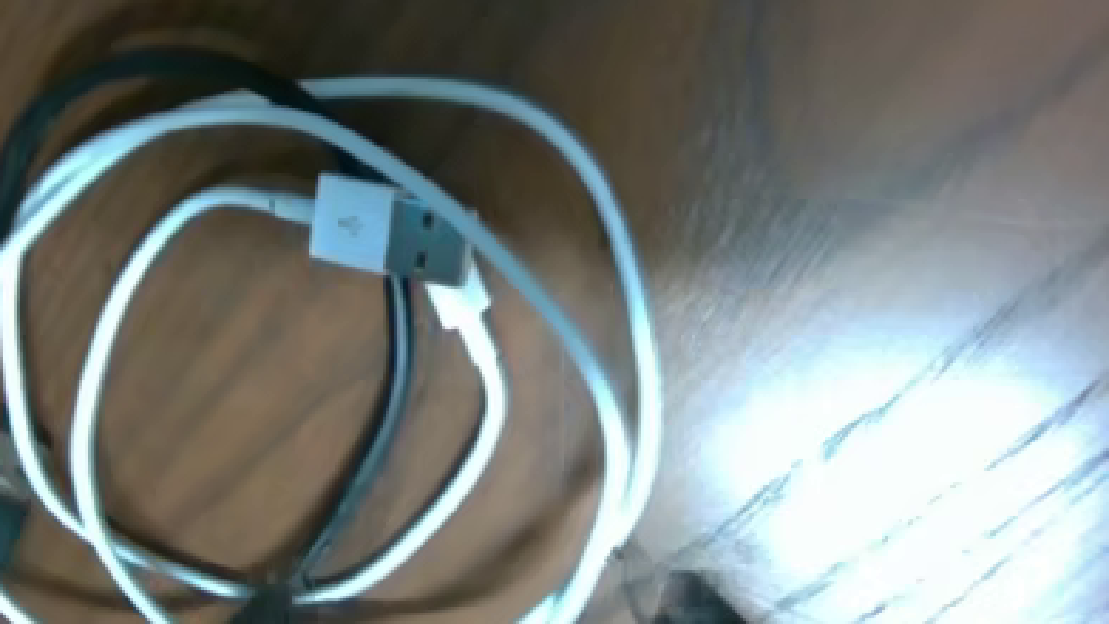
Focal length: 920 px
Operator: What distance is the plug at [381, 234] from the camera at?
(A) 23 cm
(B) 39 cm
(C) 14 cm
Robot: (C)
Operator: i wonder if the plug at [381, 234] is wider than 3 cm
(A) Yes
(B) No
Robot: (B)
